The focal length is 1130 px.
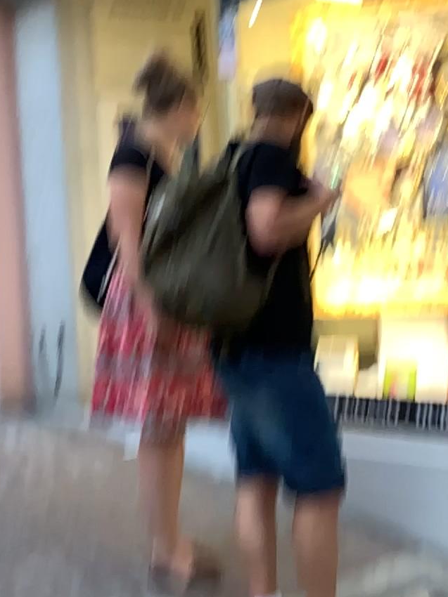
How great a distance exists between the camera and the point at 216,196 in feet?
10.1

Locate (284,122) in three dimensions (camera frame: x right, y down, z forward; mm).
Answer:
(167, -485, 3075)

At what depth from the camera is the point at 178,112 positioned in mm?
3803

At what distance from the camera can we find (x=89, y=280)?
376cm

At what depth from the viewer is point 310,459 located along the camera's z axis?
10.2 ft

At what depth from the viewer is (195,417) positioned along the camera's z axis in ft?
12.5

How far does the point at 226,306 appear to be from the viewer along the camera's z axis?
309 centimetres

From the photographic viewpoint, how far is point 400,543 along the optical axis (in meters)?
4.14

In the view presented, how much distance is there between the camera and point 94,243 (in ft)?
12.2

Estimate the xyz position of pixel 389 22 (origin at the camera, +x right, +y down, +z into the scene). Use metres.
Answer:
(0.72, -1.19, 4.75)

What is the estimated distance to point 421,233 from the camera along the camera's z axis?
479 cm
